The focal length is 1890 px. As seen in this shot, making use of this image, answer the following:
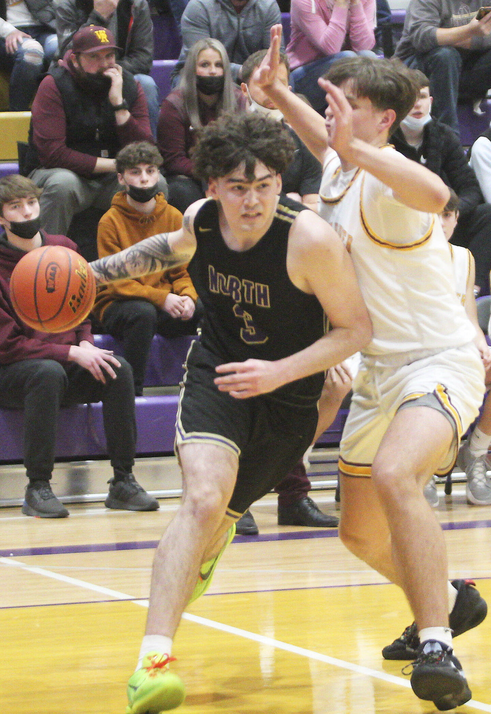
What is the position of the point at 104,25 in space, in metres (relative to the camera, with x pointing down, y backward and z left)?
(-2.59, -14.71, 1.10)

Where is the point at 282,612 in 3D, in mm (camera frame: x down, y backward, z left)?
(910, -6723, -131)

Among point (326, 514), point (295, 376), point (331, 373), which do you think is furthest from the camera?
point (326, 514)

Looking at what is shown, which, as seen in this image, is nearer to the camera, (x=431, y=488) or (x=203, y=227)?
(x=203, y=227)

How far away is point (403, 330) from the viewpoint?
18.4 ft

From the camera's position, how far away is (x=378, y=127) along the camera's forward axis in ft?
19.1

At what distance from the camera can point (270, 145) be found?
17.6 feet

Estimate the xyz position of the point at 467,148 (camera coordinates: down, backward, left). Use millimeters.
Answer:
(-1908, -17297, -2035)

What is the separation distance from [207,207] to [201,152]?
36 centimetres

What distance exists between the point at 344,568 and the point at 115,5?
758cm

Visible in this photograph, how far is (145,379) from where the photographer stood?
1311cm

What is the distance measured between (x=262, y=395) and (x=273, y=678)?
86cm

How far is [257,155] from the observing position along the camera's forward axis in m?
5.34

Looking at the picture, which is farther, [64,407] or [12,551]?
[64,407]

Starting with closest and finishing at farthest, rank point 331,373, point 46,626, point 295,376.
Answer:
1. point 295,376
2. point 46,626
3. point 331,373

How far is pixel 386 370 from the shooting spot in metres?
5.70

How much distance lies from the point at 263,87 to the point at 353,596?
6.54 feet

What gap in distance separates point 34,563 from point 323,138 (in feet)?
9.15

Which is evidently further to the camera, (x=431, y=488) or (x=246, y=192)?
(x=431, y=488)

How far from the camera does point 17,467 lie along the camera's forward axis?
11.9 metres

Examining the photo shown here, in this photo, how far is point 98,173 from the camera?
529 inches

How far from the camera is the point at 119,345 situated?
12836mm

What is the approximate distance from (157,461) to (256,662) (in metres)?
6.72
